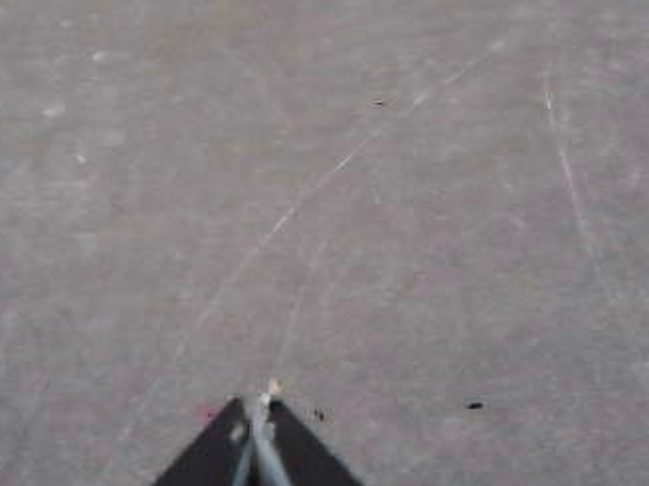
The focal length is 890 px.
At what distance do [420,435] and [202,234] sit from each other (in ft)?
0.48

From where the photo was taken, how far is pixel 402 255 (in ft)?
1.23

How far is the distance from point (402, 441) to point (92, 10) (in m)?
0.46

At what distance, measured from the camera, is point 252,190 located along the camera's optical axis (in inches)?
16.55

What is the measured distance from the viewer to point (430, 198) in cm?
41.6

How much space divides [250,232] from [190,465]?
11.34 inches

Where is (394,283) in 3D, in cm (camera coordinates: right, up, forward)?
(2.8, -1.6, 36.0)

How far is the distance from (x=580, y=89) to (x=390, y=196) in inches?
6.44

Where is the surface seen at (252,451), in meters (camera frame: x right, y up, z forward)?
(-0.009, -0.027, 0.113)

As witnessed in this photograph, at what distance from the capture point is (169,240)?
385mm

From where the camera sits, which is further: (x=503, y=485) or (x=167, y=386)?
(x=167, y=386)

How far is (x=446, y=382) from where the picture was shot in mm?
312

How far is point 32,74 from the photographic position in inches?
21.20

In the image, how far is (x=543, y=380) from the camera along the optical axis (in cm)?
31.4

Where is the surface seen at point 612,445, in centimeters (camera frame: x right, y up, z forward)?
(9.0, -6.4, 28.9)

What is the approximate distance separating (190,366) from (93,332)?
43 millimetres

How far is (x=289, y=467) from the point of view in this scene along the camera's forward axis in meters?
0.10

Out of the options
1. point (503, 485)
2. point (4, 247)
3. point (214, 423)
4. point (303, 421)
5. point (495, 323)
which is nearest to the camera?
point (214, 423)

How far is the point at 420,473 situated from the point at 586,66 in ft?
1.12

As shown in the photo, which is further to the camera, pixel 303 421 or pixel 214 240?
pixel 214 240

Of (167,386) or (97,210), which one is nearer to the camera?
(167,386)

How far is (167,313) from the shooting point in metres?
0.34

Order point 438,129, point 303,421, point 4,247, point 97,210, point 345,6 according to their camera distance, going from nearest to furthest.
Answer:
1. point 303,421
2. point 4,247
3. point 97,210
4. point 438,129
5. point 345,6
